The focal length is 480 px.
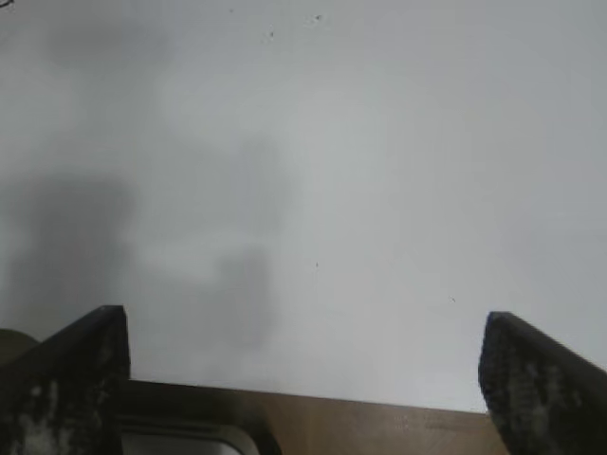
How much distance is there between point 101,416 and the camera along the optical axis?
0.106 metres

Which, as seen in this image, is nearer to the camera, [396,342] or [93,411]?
[93,411]

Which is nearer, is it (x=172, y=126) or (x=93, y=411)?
(x=93, y=411)

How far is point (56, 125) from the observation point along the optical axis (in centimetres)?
33.5

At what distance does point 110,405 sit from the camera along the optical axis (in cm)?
11.1

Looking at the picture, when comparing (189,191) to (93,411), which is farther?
(189,191)

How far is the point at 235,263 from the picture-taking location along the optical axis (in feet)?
1.019

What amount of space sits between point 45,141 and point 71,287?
4.06 inches

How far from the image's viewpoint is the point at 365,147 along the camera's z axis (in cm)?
33.1

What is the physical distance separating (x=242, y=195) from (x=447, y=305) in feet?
0.487

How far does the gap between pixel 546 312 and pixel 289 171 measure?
0.184m

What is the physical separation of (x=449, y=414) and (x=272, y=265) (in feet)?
0.448

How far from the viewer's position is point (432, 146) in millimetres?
331

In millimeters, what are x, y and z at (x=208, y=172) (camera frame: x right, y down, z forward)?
(-66, -29, 326)

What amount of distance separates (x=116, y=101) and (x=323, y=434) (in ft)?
0.842

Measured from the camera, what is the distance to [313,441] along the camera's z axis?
28.3 centimetres

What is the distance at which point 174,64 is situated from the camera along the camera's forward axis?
346mm

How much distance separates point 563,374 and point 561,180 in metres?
0.269

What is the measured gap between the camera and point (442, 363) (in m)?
0.293

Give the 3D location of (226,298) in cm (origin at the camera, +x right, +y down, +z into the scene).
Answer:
(-5.0, 5.1, 30.5)

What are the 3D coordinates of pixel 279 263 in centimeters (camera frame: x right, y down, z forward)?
(-1.7, 3.0, 31.0)
